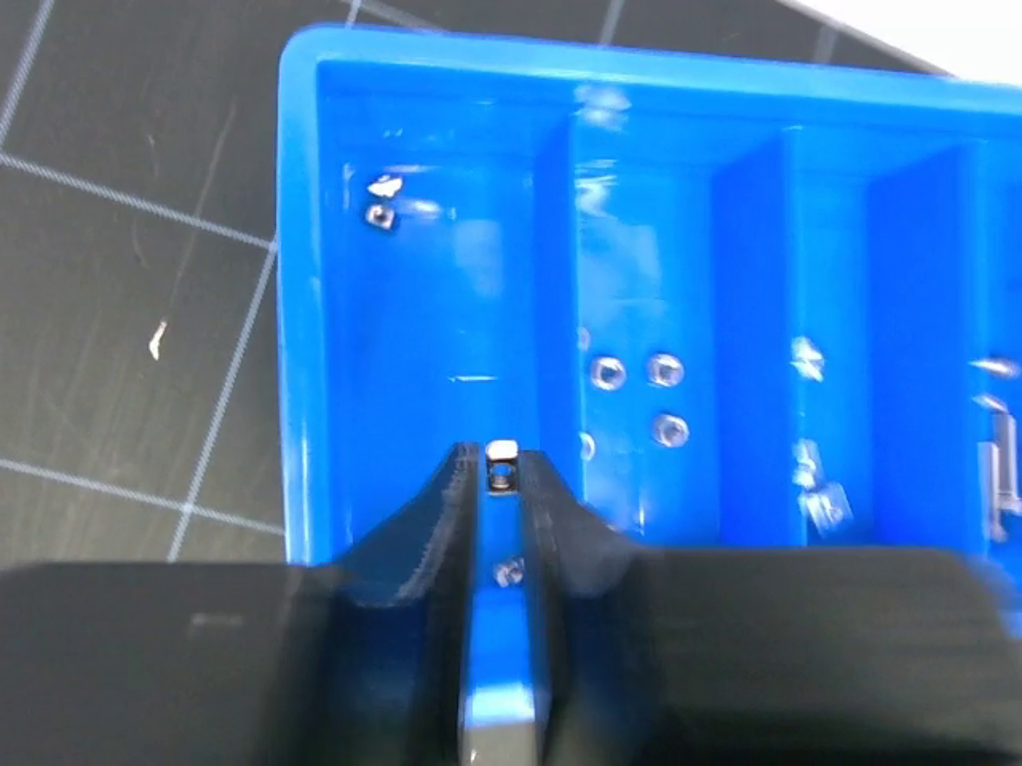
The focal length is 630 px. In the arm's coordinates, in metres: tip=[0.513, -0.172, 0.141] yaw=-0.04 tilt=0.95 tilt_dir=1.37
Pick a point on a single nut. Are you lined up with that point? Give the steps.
Single nut: at (379, 214)
Where the gripper would land, going straight down: (498, 463)
Offset right in the picture ≈ -0.026 m
Offset up in the picture ≈ 0.093 m
Picture right, in the arm's axes = (cos(yaw), sin(yaw)) = (cos(-0.04), sin(-0.04)) = (0.999, -0.040)
Picture up, in the arm's axes = (-sin(yaw), cos(yaw)) = (0.040, 0.999)
Move = offset right × picture right + offset up × picture up = -0.026 × (0.999, -0.040) + 0.093 × (0.040, 0.999) = (-0.022, 0.094) m
New position = tip + move = (0.513, -0.172) + (-0.022, 0.094) = (0.491, -0.078) m
Distance to move = √((-0.022)² + 0.094²) = 0.097 m
Lined up (within 0.02 m)? 0.097 ≥ 0.02, so no
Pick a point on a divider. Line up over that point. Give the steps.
Divider: at (553, 319)
Where the gripper would land, going straight down: (498, 463)
Offset right in the picture ≈ 0.040 m
Offset up in the picture ≈ 0.050 m
Picture right, in the arm's axes = (cos(yaw), sin(yaw)) = (cos(-0.04), sin(-0.04)) = (0.999, -0.040)
Picture up, in the arm's axes = (-sin(yaw), cos(yaw)) = (0.040, 0.999)
Move = offset right × picture right + offset up × picture up = 0.040 × (0.999, -0.040) + 0.050 × (0.040, 0.999) = (0.042, 0.048) m
New position = tip + move = (0.513, -0.172) + (0.042, 0.048) = (0.555, -0.124) m
Distance to move = √(0.042² + 0.048²) = 0.064 m
Lined up before the move (within 0.02 m)? 0.064 ≥ 0.02, so no
